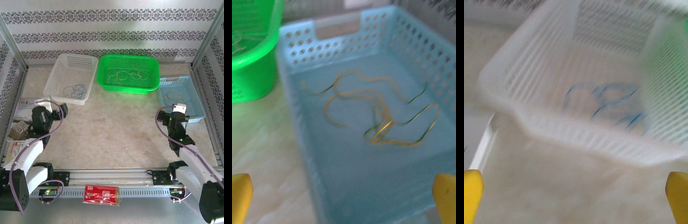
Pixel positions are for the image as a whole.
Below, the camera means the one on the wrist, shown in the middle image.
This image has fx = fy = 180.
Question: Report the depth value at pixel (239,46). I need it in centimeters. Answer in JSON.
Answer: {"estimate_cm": 37.1}

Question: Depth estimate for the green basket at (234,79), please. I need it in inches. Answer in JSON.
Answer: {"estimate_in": 9.1}

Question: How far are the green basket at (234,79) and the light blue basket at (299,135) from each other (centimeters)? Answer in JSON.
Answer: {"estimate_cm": 14.5}

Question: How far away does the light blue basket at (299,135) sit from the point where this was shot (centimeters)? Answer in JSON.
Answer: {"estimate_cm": 15.1}

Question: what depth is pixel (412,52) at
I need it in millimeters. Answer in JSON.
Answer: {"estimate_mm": 296}

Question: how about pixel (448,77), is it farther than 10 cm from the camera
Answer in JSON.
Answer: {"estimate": true}

